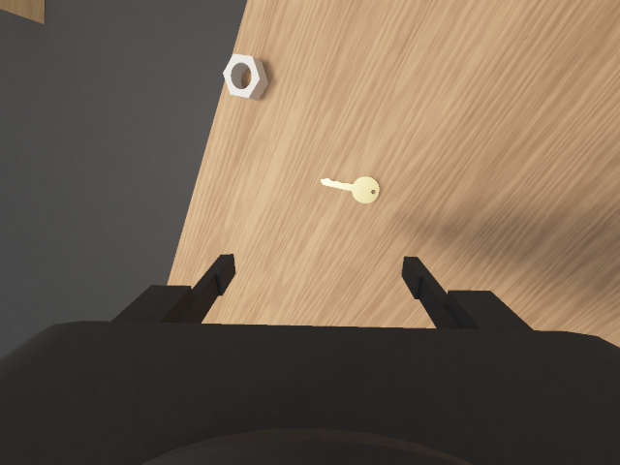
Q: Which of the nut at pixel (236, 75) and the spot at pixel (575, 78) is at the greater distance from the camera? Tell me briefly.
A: The nut at pixel (236, 75), it's more distant.
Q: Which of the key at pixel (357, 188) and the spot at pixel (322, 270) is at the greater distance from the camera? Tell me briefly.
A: The spot at pixel (322, 270), it's more distant.
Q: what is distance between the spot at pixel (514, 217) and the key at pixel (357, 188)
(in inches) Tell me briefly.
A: The distance is about 5.0 inches.
